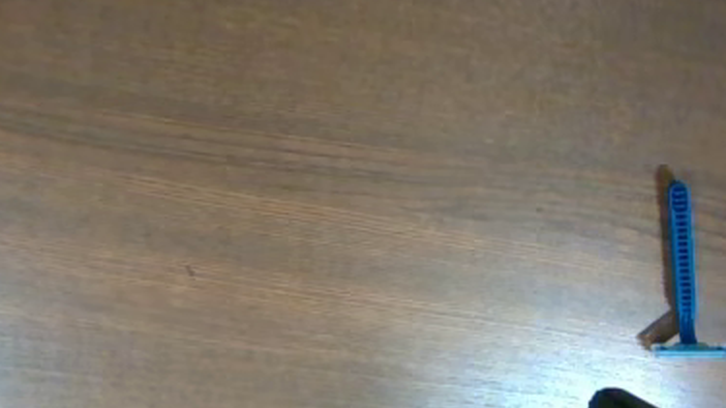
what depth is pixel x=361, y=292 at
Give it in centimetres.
Around 39.0 centimetres.
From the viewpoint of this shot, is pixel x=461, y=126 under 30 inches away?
yep
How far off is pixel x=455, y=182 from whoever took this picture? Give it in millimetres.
390 millimetres or so.
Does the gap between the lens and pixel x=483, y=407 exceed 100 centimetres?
nope
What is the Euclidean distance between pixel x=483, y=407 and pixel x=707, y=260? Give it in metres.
Around 0.173 metres, point to point.
